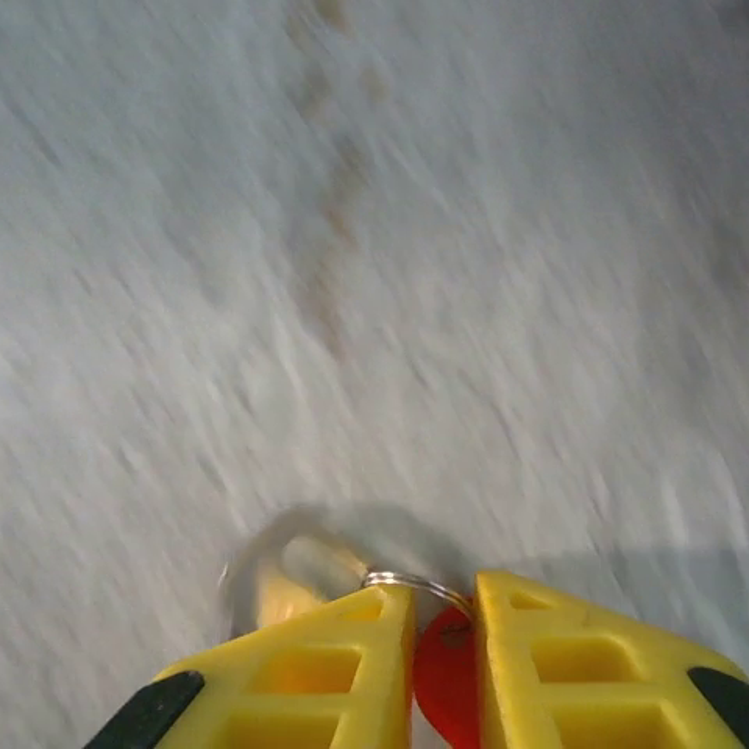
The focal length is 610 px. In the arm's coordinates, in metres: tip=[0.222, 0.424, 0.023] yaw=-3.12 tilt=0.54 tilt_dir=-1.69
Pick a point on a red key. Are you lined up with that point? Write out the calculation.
Red key: at (440, 681)
Where the gripper would land: (444, 600)
Gap right in the picture ~ -0.001 m
Gap up in the picture ~ -0.012 m
Picture right, in the arm's axes = (cos(yaw), sin(yaw)) = (cos(-3.12), sin(-3.12)) = (-1.000, -0.022)
Picture up, in the arm's axes = (-sin(yaw), cos(yaw)) = (0.022, -1.000)
Move = gap right * picture right + gap up * picture up = -0.001 * (-1.000, -0.022) + (-0.012) * (0.022, -1.000) = (0.001, 0.012) m
Goal = tip + move = (0.222, 0.424) + (0.001, 0.012) = (0.223, 0.436) m
Distance to move = sqrt(0.001**2 + 0.012**2) = 0.012 m
Lined up (within 0.02 m)? 0.012 < 0.02, so yes
